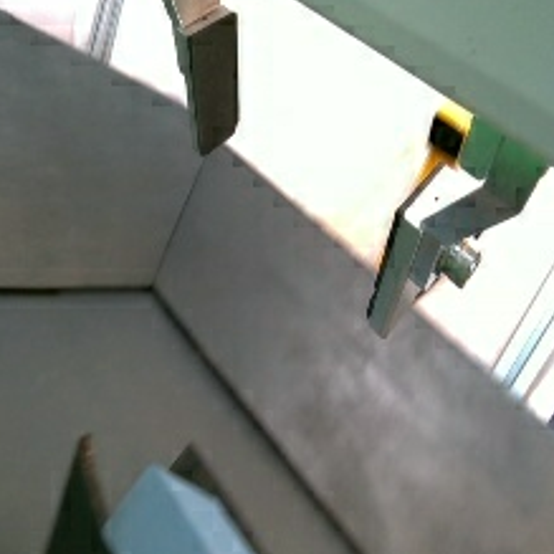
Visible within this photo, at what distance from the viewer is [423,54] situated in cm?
6.9

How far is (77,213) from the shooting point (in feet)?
1.37

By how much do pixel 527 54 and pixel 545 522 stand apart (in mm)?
407

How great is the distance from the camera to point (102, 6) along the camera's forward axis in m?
0.88

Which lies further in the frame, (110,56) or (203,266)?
(110,56)

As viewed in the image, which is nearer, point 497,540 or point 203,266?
point 497,540

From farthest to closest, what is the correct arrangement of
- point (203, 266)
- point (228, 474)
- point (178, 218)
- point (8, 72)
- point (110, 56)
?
point (110, 56), point (178, 218), point (203, 266), point (8, 72), point (228, 474)

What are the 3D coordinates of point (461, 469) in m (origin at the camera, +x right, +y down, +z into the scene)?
(0.177, 0.138, 0.378)

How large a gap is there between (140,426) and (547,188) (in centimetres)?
50.9

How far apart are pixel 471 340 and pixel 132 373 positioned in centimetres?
41.2

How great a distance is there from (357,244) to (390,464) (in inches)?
10.10

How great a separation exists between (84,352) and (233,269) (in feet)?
0.64

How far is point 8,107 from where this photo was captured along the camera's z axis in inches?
14.59

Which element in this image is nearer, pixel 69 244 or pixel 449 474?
pixel 449 474

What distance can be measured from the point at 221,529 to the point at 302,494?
6.92 inches

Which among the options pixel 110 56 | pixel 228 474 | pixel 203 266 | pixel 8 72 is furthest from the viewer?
pixel 110 56

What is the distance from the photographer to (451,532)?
35.4cm

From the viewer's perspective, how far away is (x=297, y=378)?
427 mm

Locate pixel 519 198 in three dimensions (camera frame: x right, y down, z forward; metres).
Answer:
(0.052, -0.013, 0.087)

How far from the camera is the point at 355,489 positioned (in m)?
0.37

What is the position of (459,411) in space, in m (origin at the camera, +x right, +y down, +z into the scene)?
(0.186, 0.103, 0.404)

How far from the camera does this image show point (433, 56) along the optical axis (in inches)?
2.67

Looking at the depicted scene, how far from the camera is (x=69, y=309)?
0.39m
